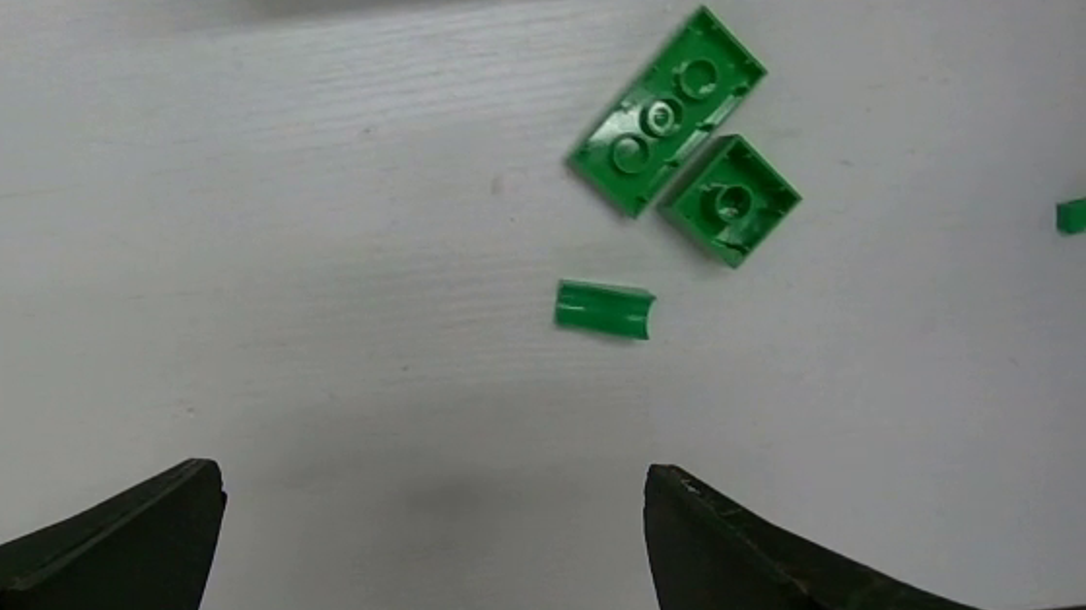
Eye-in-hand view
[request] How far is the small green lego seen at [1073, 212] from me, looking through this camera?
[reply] Maybe 27.3 cm.
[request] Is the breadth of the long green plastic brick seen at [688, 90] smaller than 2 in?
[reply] Yes
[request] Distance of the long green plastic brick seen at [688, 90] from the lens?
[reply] The depth is 25.5 cm.
